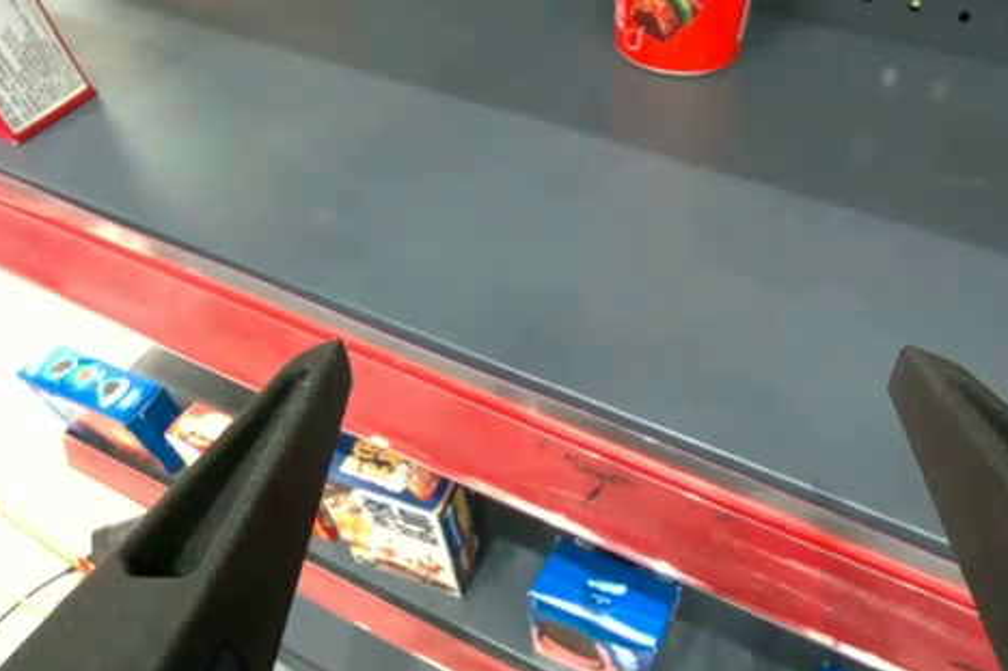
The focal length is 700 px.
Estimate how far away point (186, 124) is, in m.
0.360
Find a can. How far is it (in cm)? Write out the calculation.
Location: (676, 35)
Opposite edges: (616, 37), (741, 37)
Span in the image = 741 − 616 = 125 px
True span ≈ 7.1 cm
Depth = focal length × true span / span in the image = 700 × 7.1 / 125 = 39.8 cm
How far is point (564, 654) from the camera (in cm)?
54.5
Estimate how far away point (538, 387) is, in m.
0.276
